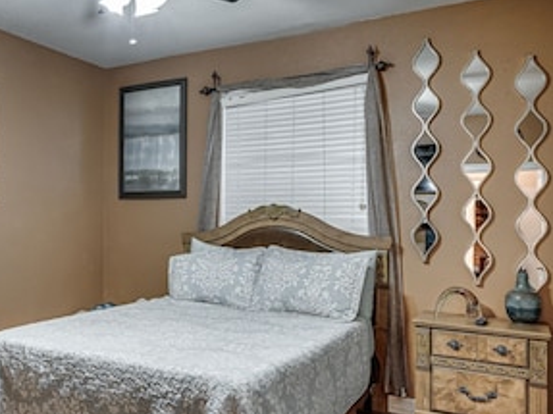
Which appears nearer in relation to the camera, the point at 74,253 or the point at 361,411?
the point at 361,411

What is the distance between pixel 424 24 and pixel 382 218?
4.23 feet

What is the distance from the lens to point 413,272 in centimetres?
391

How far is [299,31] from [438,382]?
252 cm

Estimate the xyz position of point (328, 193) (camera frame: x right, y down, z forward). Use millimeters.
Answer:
(341, -91, 4167)

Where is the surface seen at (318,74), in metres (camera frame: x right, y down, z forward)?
(0.27, -0.94, 4.18)

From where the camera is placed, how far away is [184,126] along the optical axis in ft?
15.1

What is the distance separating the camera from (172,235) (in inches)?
182

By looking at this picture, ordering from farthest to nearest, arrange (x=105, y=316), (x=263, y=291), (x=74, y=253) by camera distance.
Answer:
(x=74, y=253) > (x=263, y=291) > (x=105, y=316)

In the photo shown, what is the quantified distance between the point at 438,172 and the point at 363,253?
0.70 meters

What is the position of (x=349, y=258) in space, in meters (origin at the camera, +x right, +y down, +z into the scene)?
(0.43, 0.33, 3.68)

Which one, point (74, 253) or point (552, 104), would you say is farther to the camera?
point (74, 253)

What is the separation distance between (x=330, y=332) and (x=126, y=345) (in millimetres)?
1112

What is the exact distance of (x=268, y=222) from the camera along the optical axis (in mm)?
4163

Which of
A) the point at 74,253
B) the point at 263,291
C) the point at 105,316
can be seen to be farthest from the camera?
the point at 74,253

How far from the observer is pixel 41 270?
4193 mm

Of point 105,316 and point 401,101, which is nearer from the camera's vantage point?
point 105,316

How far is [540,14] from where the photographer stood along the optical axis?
3.69 metres

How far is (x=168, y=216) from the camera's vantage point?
15.3 feet

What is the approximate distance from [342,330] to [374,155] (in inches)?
52.0

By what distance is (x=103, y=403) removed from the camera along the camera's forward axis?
2.27 meters

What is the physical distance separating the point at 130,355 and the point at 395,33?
2810 millimetres

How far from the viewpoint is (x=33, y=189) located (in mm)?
4119
